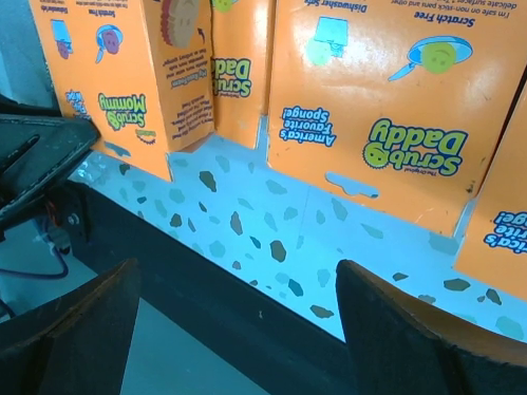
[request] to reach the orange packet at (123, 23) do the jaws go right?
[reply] no
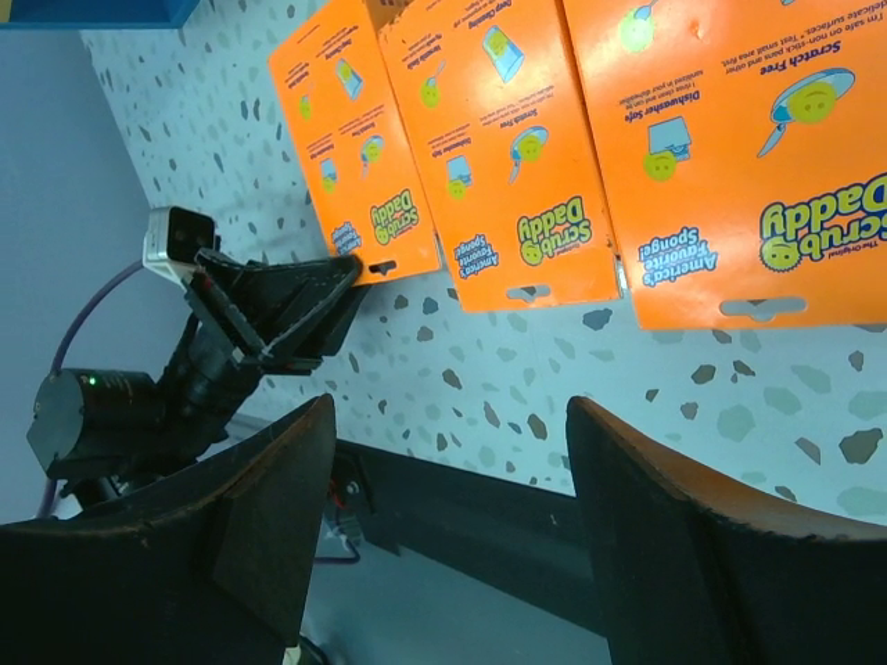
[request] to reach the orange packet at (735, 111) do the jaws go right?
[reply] yes
